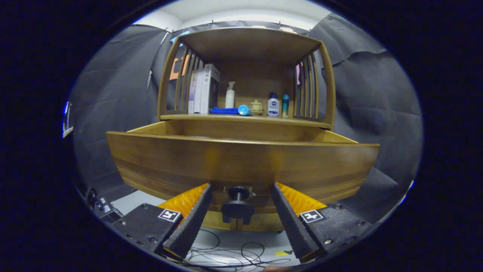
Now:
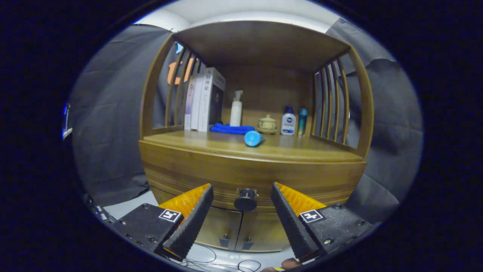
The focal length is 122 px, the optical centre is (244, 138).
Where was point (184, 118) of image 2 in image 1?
[188, 104]
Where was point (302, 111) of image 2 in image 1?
[285, 96]
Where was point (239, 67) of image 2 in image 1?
[231, 62]
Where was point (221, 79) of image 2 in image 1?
[217, 73]
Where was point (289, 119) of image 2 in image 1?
[273, 103]
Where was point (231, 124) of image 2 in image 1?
[226, 107]
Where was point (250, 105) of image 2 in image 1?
[241, 92]
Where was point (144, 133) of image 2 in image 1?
[160, 113]
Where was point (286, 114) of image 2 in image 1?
[271, 99]
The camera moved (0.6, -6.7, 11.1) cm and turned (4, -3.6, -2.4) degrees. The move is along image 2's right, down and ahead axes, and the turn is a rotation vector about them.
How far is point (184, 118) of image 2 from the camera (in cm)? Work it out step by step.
Match in image 1: (188, 104)
Lens distortion: too large to triangulate
Depth by eye ≈ 40.3 cm
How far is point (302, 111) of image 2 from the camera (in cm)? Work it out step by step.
Match in image 1: (285, 96)
Lens distortion: too large to triangulate
Depth by eye ≈ 47.6 cm
